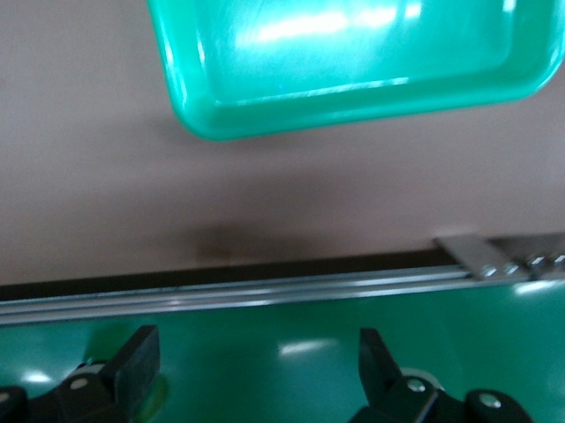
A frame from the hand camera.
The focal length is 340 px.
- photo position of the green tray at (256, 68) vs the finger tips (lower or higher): Higher.
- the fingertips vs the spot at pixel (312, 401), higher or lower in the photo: Higher.
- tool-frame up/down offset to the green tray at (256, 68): Up: 15.2 cm.
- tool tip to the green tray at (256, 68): 17.9 cm.
